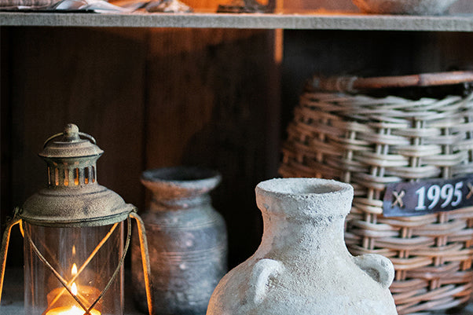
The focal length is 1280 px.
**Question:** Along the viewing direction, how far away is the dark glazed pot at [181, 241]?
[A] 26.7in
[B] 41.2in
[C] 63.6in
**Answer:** [C]

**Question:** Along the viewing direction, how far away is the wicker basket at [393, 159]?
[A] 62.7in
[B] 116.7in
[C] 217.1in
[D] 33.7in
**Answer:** [A]

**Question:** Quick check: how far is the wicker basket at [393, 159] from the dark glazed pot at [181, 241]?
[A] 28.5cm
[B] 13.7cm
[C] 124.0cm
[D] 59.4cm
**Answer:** [A]

